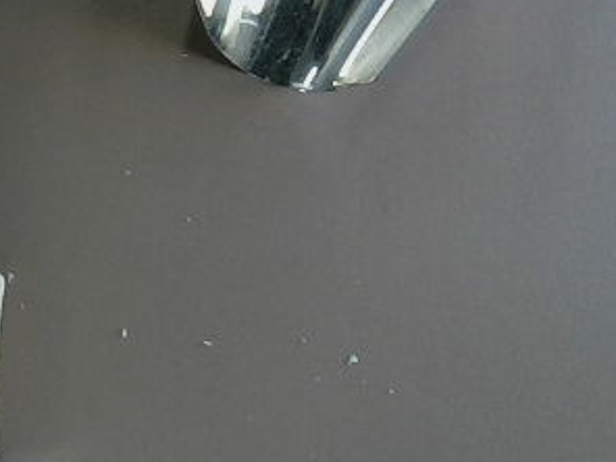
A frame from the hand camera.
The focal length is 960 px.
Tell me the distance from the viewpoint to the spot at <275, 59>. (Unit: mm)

325 millimeters

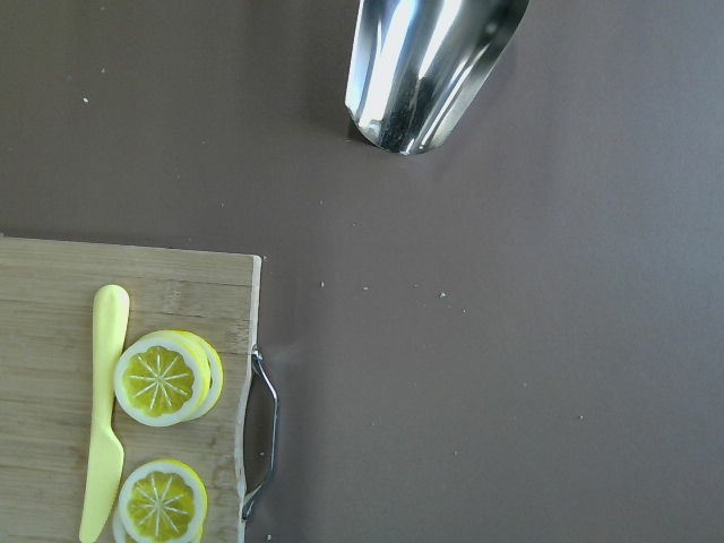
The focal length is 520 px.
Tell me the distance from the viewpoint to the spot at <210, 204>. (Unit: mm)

358 millimeters

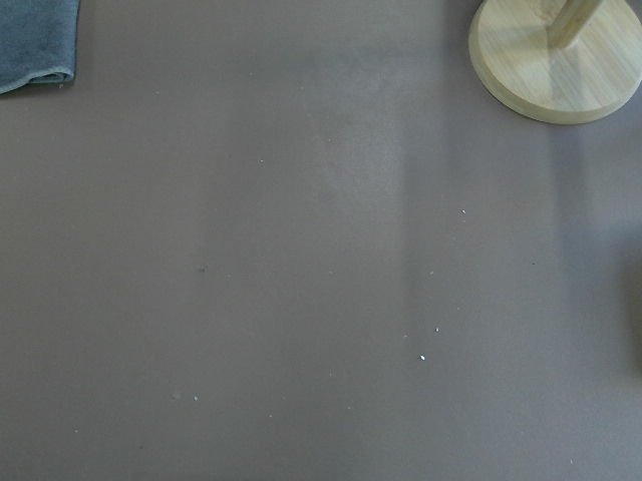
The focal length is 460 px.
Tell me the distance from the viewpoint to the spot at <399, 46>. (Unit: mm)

413 millimeters

